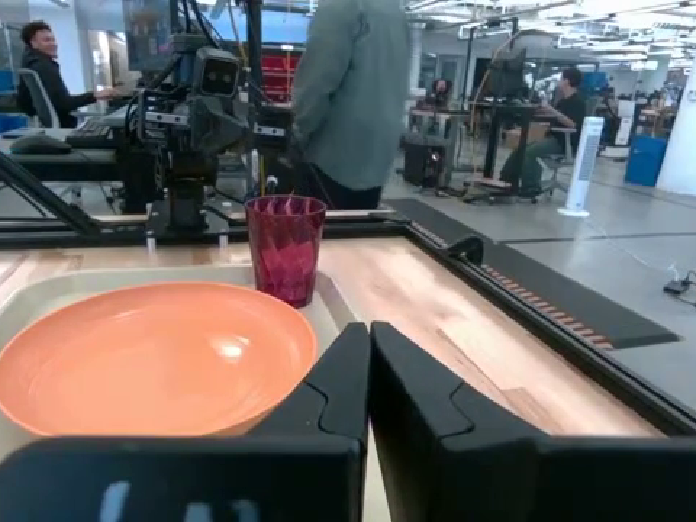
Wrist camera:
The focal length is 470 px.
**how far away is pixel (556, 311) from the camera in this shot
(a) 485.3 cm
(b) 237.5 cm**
(b) 237.5 cm

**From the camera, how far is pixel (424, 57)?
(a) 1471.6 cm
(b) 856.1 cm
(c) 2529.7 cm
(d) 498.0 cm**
(d) 498.0 cm

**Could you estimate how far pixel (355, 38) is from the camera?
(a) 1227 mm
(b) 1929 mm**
(a) 1227 mm

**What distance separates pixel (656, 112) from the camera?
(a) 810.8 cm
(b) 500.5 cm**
(b) 500.5 cm

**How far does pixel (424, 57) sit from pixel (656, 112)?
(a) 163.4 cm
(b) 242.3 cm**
(b) 242.3 cm

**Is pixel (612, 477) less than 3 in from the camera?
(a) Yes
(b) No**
(a) Yes

